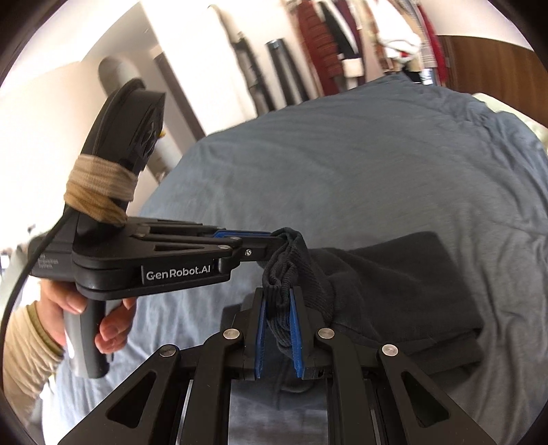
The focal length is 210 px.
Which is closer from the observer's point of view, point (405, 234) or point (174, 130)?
point (405, 234)

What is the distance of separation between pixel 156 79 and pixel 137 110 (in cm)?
356.9

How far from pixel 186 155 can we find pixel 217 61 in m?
0.86

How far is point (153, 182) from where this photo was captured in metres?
2.21

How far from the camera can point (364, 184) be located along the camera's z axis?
368 millimetres

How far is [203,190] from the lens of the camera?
0.59 m

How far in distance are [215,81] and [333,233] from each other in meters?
1.65

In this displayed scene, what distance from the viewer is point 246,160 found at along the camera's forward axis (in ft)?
2.14

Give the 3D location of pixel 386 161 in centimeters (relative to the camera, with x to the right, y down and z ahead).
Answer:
(23.8, -16.2, 40.1)

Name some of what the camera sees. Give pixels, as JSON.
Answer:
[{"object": "dark charcoal pants", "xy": [387, 291]}]

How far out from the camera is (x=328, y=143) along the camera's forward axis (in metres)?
0.55

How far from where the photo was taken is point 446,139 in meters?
0.39

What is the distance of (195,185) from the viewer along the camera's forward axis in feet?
2.16

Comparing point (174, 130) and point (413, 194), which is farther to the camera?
point (174, 130)

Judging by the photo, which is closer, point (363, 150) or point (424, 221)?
point (424, 221)

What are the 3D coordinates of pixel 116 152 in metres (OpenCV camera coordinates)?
(-0.075, -0.039, 0.073)

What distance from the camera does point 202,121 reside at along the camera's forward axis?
5.251ft

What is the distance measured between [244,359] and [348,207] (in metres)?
0.32
